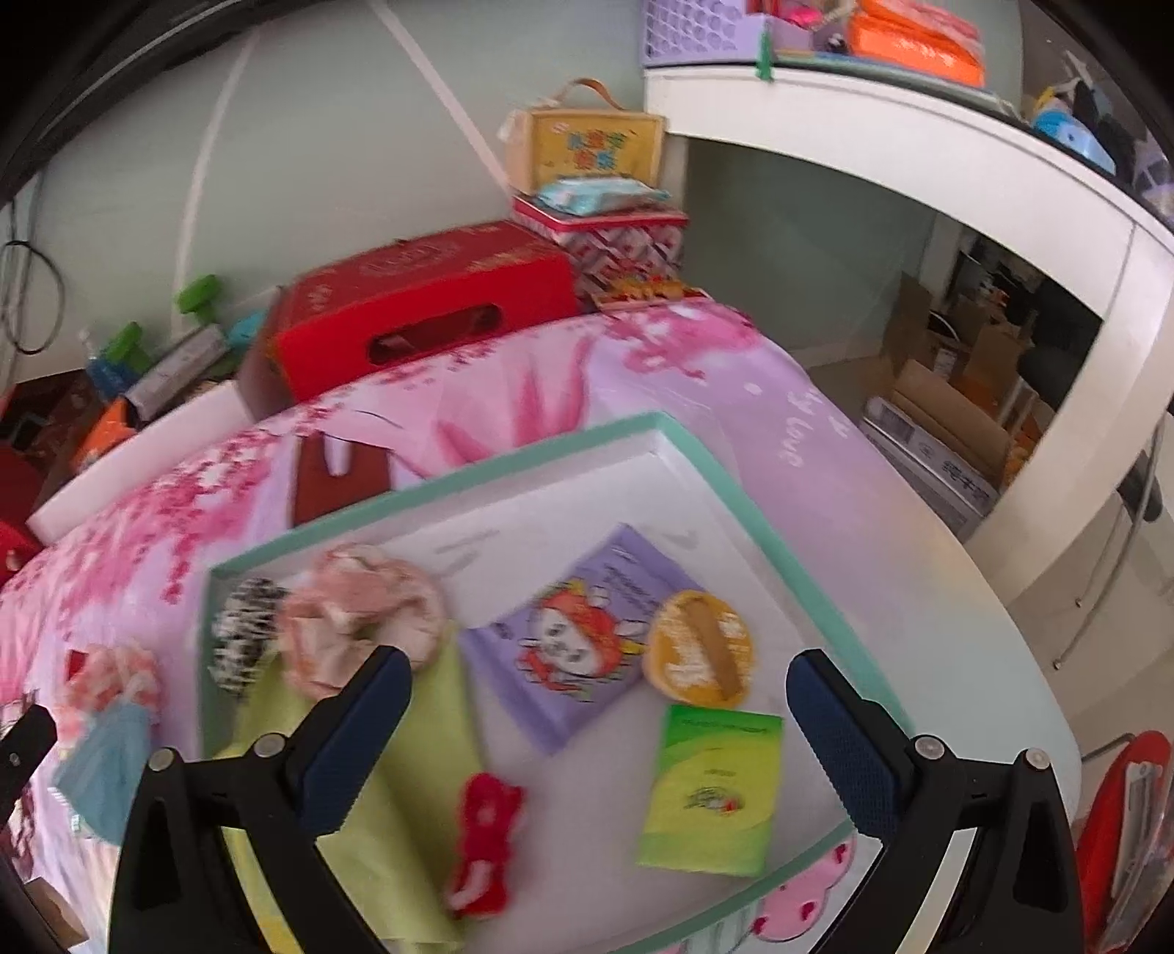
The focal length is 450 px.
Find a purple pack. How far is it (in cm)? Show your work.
Position in the image: (564, 654)
Opposite edges: (549, 587), (632, 683)
Apparent size = sqrt((632 - 549)^2 + (683 - 587)^2) = 127 px
Real size ≈ 5.3 cm
Distance from the camera = focal length * real size / apparent size = 450 * 5.3 / 127 = 18.8 cm
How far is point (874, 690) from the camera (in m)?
0.153
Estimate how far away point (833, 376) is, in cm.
117.2
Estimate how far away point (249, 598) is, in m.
0.162
